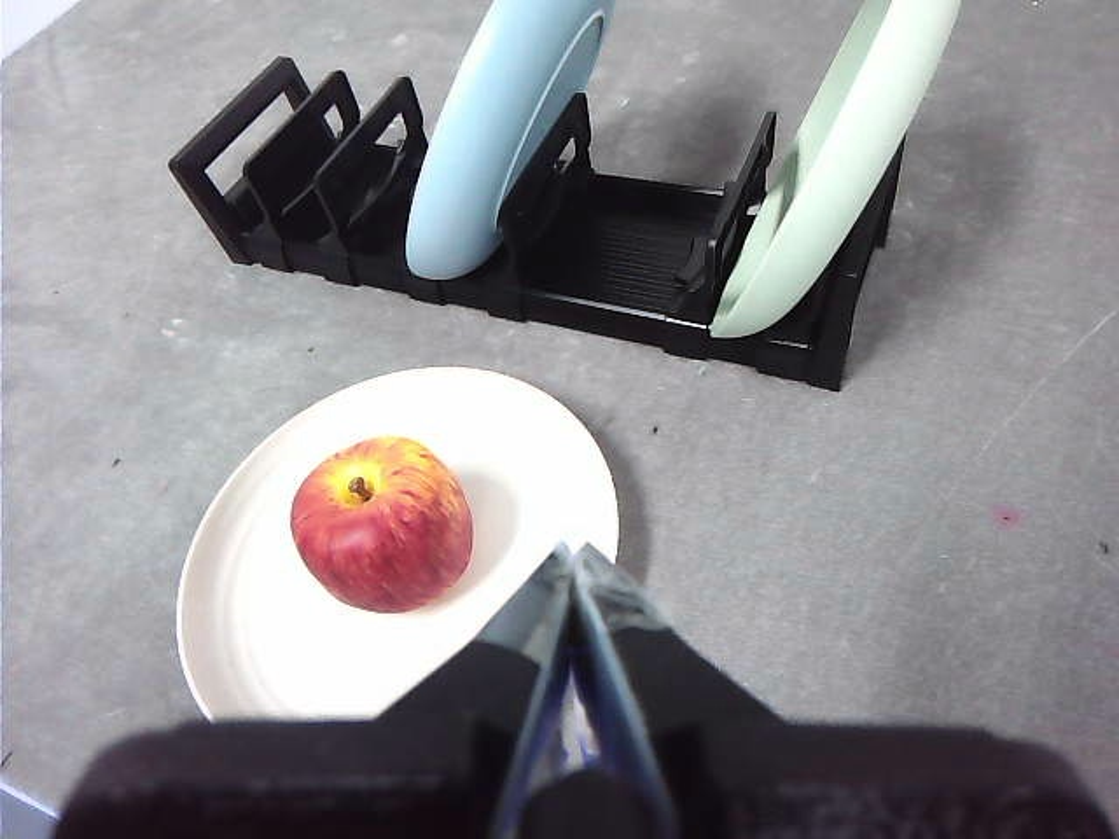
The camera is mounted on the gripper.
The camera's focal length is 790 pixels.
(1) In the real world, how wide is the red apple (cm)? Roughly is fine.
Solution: approx. 7 centimetres
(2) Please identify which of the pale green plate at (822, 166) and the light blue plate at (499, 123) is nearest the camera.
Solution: the pale green plate
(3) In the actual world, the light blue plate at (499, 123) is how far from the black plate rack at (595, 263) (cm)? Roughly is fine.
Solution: approx. 15 centimetres
